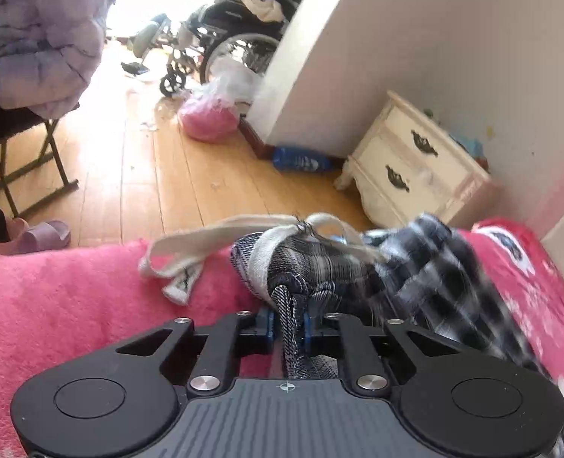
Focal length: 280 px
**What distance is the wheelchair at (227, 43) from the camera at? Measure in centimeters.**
111.9 cm.

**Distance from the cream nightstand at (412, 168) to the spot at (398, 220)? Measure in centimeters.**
21.4 cm.

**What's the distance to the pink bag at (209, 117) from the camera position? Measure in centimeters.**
112.3 cm.

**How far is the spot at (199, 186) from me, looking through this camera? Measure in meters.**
0.963 m.

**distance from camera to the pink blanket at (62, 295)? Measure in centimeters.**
11.7 cm.

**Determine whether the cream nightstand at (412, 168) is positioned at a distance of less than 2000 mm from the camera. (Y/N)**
Y.

